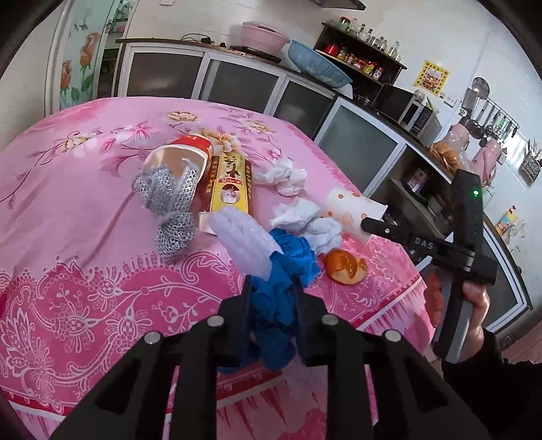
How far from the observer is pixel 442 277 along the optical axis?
0.558 feet

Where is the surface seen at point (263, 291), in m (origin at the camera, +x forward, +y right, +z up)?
(0.116, -0.004, -0.035)

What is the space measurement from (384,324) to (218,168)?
0.280 metres

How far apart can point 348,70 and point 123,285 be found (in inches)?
84.91

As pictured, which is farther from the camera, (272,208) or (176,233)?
(272,208)

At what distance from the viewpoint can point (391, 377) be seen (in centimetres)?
4.7

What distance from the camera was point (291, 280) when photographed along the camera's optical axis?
118 mm

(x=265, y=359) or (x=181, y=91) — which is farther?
(x=181, y=91)

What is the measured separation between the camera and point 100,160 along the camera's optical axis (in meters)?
0.205

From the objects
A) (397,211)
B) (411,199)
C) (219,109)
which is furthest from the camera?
(397,211)

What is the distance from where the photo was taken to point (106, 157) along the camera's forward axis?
21.4 cm

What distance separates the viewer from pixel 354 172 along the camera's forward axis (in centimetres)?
122.1

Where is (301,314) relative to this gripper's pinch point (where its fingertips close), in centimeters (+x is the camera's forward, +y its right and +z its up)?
(-4.6, 1.4, -0.2)

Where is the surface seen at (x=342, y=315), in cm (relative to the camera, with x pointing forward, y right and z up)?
(20.0, 7.7, -9.0)

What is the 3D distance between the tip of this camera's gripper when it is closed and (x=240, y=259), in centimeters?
2.6

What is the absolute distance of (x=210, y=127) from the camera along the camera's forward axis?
390mm

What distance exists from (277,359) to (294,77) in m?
1.356

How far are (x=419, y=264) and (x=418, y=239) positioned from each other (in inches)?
40.13

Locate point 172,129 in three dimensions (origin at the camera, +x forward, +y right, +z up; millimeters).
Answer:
(323, -182, 188)

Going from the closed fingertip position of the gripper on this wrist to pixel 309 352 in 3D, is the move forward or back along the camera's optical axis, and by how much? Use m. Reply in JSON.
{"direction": "back", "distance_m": 0.065}

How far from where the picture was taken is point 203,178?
0.231 metres

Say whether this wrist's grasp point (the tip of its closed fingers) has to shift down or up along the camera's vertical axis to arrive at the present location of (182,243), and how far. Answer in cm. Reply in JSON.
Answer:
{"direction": "up", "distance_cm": 2.4}

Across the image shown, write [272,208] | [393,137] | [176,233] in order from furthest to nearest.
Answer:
[393,137]
[272,208]
[176,233]

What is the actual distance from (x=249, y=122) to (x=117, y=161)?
1.222 ft

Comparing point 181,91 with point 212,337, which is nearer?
point 212,337

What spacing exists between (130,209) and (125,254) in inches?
2.32

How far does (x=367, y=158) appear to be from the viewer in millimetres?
1121
